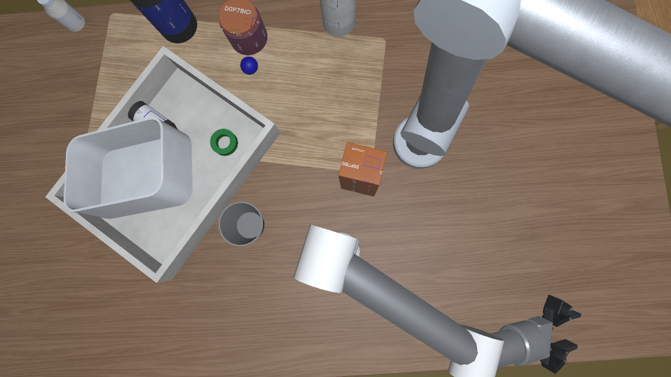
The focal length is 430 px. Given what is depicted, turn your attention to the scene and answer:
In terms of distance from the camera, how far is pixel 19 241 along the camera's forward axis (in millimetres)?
960

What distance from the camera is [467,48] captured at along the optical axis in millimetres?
406

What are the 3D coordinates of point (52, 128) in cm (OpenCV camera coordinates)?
(-65.0, -13.9, 99.0)

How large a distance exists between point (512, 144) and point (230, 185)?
2.017ft

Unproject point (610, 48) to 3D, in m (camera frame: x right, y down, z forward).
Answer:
(0.236, -0.120, 0.368)

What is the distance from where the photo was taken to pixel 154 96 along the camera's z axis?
3.225 feet

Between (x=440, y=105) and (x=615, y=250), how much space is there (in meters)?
0.590

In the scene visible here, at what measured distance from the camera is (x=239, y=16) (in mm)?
892

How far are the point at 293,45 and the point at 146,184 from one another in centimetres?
44.7

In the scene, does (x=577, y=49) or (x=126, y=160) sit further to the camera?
(x=126, y=160)

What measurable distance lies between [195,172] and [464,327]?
65.0 centimetres

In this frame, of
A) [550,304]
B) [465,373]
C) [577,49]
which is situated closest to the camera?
[577,49]

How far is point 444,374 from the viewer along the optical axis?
1461mm

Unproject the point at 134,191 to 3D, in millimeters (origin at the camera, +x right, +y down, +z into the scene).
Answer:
(-412, 5, 882)

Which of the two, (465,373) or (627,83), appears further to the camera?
(465,373)

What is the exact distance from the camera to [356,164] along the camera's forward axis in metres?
0.756

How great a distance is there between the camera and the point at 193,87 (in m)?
0.985

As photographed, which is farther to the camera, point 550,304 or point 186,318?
point 186,318

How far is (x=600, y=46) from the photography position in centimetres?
36.8

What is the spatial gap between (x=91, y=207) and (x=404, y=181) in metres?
0.621

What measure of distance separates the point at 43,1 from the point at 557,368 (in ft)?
3.950

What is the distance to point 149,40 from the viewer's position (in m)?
1.007

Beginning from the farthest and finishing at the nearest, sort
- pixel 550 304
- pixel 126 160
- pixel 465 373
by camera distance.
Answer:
pixel 126 160
pixel 550 304
pixel 465 373
